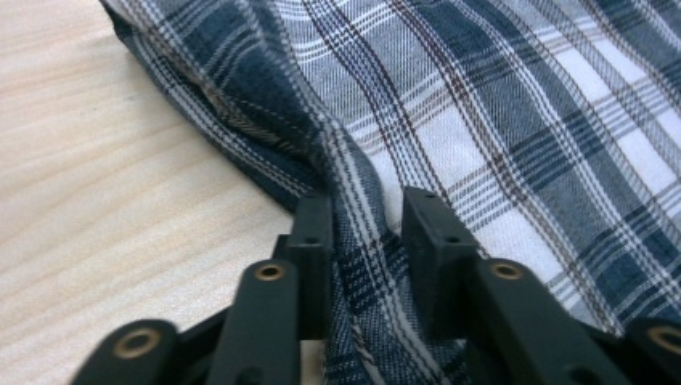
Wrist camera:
What's the 3D distance the plaid shirt seen at x=497, y=121 to the spot at pixel x=593, y=130? A rough figure will do.
Approx. 4 cm
how far away is the spot at pixel x=668, y=223 from the camera in this shot
A rough figure will do.
Approx. 12 cm
Where along the depth axis is the spot at pixel x=603, y=194, counting from the camera? A rough figure will do.
Approx. 10 cm
Say how far the spot at pixel x=603, y=194 is from the spot at pixel x=163, y=190. A rough figure will do.
Approx. 14 cm
